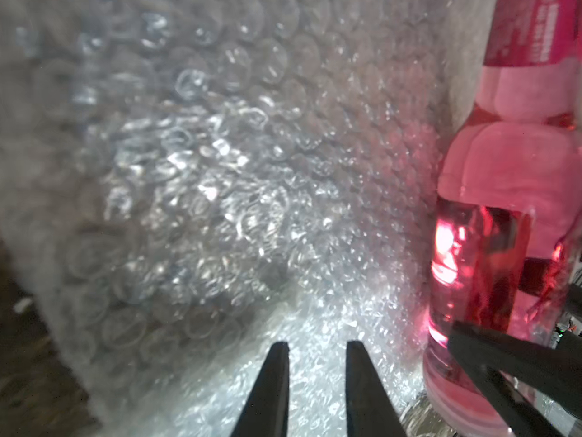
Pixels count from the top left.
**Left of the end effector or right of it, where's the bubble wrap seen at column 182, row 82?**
left

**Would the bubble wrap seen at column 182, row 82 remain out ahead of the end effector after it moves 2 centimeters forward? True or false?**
false

